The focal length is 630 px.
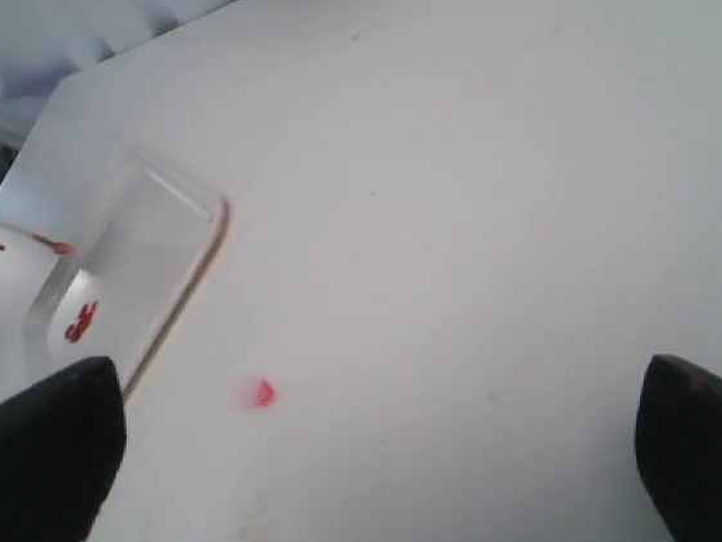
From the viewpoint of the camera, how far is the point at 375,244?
0.292m

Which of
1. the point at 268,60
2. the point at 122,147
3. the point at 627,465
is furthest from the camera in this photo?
the point at 122,147

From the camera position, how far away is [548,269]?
0.218 meters

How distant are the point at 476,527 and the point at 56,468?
0.135 m

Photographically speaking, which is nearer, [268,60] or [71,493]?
[71,493]

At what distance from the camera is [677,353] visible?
176 millimetres

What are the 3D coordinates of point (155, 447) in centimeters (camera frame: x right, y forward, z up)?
(-11.2, 35.0, -9.6)

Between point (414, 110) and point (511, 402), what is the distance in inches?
6.57

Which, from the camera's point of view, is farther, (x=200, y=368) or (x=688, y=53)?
(x=200, y=368)

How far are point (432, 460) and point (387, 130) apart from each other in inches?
6.93

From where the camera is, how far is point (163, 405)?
0.363 meters

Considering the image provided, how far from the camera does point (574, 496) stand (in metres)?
0.179

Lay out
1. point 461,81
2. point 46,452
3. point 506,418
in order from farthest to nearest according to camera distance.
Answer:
1. point 461,81
2. point 506,418
3. point 46,452

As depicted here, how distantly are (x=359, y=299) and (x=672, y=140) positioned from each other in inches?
5.52

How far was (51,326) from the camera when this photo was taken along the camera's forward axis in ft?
1.815

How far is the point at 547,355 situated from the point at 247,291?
0.196 metres

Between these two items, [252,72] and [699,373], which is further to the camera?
[252,72]

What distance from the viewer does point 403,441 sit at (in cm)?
23.0

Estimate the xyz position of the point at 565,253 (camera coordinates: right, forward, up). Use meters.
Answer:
(0.070, 0.216, 0.006)

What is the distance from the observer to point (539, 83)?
261mm

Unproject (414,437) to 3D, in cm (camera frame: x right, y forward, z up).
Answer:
(1.9, 22.8, -6.0)

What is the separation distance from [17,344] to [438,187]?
1.635ft

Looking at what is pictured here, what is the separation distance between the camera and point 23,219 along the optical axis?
0.821 metres
